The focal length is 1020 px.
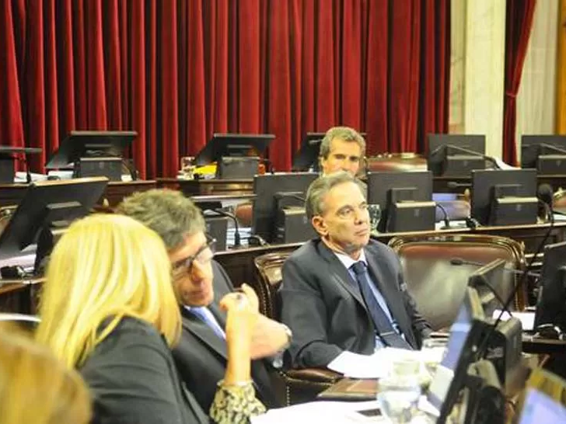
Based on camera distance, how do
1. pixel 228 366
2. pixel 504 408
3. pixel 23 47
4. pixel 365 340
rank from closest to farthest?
pixel 504 408
pixel 228 366
pixel 365 340
pixel 23 47

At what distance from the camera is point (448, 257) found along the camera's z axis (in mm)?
4111

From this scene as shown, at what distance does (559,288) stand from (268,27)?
738cm

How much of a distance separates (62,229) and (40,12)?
4.98 metres

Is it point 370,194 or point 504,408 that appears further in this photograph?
point 370,194

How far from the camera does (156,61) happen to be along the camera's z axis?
9543 mm

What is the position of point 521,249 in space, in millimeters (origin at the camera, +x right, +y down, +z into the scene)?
(998, 158, 4247)

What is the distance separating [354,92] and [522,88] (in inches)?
75.8

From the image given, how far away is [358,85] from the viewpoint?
36.1 ft

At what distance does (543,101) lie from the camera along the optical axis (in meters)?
11.3

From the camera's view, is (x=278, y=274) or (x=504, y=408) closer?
(x=504, y=408)

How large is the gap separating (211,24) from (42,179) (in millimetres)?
3024

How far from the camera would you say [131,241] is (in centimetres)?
188

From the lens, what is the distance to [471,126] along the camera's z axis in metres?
10.6

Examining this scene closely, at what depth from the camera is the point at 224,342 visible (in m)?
2.68

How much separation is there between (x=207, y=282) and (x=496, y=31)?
8483 millimetres

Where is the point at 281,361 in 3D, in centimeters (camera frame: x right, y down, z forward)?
(0, 48, 326)

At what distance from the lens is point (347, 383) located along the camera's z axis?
2767 millimetres

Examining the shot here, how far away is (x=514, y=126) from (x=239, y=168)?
4.18 m

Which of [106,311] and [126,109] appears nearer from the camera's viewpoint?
[106,311]

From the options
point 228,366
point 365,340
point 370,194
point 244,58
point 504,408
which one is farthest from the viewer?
point 244,58

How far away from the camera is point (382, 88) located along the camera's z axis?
438 inches

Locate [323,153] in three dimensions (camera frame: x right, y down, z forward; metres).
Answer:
(0.24, -0.35, 6.07)
